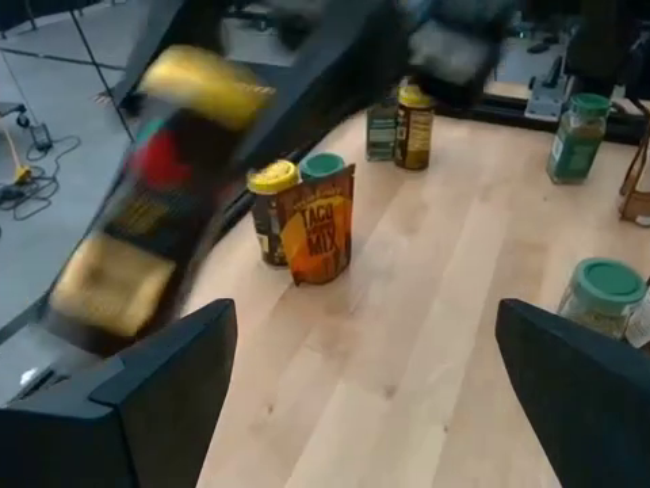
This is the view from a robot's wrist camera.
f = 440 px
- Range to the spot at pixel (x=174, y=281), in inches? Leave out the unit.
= 5.9
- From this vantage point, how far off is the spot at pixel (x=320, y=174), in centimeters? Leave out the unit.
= 42.1
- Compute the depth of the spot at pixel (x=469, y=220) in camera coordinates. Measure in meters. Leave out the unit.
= 0.528
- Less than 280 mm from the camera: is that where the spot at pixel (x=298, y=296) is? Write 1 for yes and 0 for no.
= 0
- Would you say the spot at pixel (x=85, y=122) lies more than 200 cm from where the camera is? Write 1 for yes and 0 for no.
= 1
